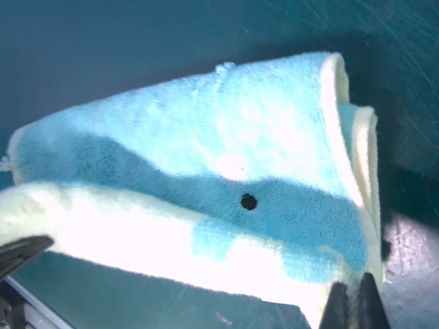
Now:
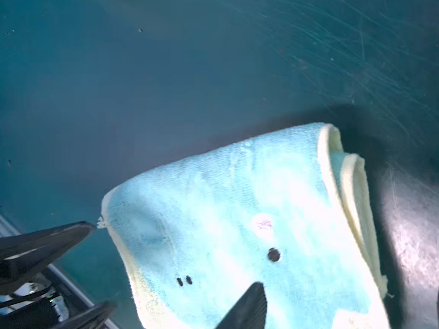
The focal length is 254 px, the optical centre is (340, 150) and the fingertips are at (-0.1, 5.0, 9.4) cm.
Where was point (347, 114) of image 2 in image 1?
[358, 58]
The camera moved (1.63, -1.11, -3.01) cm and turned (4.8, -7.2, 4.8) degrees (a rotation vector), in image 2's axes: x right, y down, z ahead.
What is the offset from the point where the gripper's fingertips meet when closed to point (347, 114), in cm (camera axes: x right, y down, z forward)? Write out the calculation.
Same point in image 1: (358, 58)
Lens distortion: small
Without the rotation = (358, 58) rotated by (-4.8, 7.2, -4.8) degrees = (383, 78)
Shift in x = 383 − 347 = 36 px
Pixels from centre = 383 − 340 = 43 px
Depth = (focal length × move right − pixels from centre × move ahead) ÷ shift = (254 × 1.63 − 43 × (-3.01)) ÷ 36 = (414.02 − (-129.43)) ÷ 36 = 543.45 ÷ 36 = 15.1 cm
Right of the camera = (x − centre x) × depth ÷ focal length = (347 − 340) × 15.1 ÷ 254 = 0.4 cm
Down from the camera = (y − centre y) × depth ÷ focal length = (114 − 150) × 15.1 ÷ 254 = -2.1 cm
From the fingertips = (right, down, depth) − fingertips = (0.4, -2.1, 15.1) − (-0.1, 5.0, 9.4) = (0.5, -7.1, 5.7) cm
Between the fingers? no
